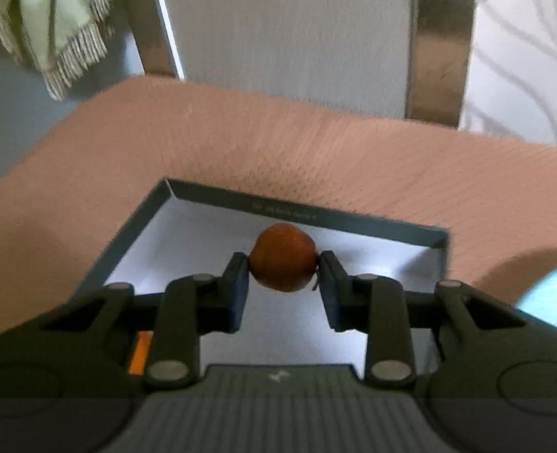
How far away from the viewer does the spot at x=406, y=1 sit?
around 27.3 cm
How far away from the viewer does the spot at x=48, y=190 sit?
around 30.8 cm
How far away from the viewer does the spot at x=37, y=170 sit?
around 33.2 cm
How far away from the viewer does the spot at x=252, y=131 sit?
around 32.7 cm
How far away from the viewer does the spot at x=413, y=65 sit?
around 31.5 cm
How far away from the viewer does the spot at x=201, y=153 sit?
around 31.4 cm
